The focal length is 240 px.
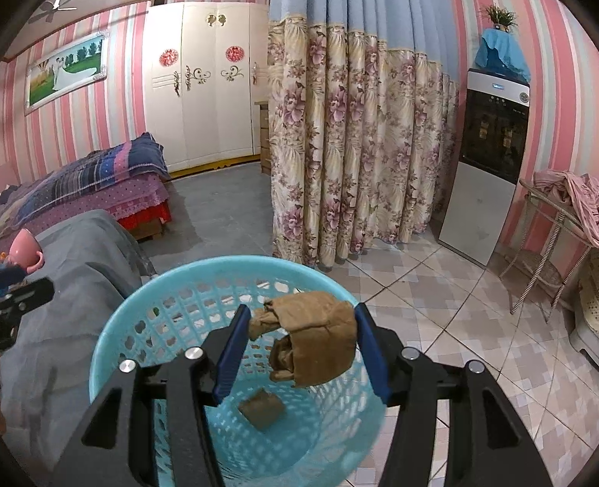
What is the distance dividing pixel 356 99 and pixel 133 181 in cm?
109.5

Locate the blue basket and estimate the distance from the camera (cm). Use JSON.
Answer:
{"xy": [119, 340], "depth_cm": 16.5}

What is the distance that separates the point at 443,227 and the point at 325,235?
2.508ft

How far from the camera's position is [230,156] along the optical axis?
8.473ft

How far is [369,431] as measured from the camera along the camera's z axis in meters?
0.109

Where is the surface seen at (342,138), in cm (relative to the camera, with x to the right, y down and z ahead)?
(14.0, -34.5, 71.5)

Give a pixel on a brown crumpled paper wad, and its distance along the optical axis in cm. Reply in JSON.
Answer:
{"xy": [315, 336], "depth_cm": 9.7}

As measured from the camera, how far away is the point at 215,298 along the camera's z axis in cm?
26.4

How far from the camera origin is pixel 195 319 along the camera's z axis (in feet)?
0.855

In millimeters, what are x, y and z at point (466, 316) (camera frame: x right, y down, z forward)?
(685, 295, 761)

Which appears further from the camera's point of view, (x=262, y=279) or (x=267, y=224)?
(x=267, y=224)

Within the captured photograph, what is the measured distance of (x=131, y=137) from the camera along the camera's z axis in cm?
221.6

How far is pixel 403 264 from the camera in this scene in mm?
1065

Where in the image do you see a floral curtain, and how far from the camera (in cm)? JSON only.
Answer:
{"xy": [358, 147], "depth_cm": 76.0}

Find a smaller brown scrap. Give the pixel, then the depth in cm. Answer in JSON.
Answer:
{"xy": [262, 409], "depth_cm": 28.5}

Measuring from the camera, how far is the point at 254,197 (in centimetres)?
177.1

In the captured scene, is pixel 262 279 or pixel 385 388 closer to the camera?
pixel 385 388

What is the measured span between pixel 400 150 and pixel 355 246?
17.94 inches

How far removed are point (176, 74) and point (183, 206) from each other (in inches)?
60.15

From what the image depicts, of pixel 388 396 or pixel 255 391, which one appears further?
pixel 255 391

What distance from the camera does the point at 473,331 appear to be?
695mm
